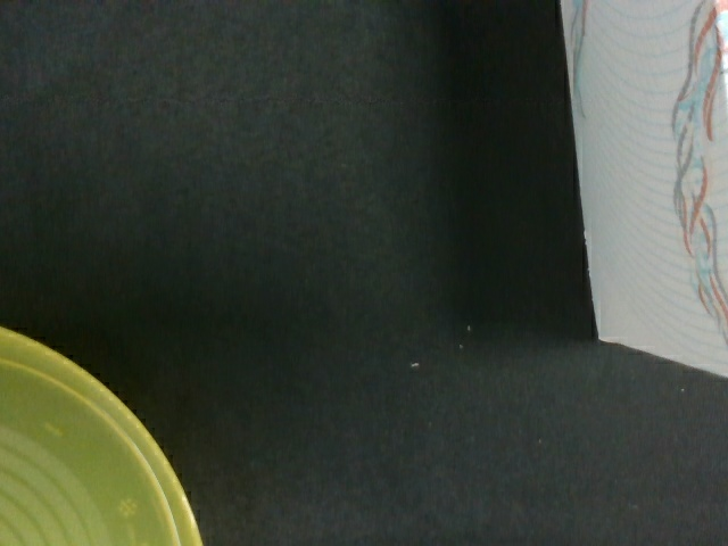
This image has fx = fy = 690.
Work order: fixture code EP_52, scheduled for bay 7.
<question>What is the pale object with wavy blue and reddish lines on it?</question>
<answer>A patterned box, possibly a tissue box</answer>
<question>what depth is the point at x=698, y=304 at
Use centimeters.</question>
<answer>15.2</answer>
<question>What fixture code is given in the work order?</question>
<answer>EP_52</answer>
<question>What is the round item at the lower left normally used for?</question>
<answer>Holding or serving food</answer>
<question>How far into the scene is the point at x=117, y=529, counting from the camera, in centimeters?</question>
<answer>22.6</answer>
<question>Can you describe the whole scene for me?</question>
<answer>A dark, nearly black surface fills most of the view, with a few tiny pale specks on it. Part of a round yellow-green dish shows at the lower left, and a pale box-like object with wavy blue, grey and reddish lines stands at the upper right.</answer>
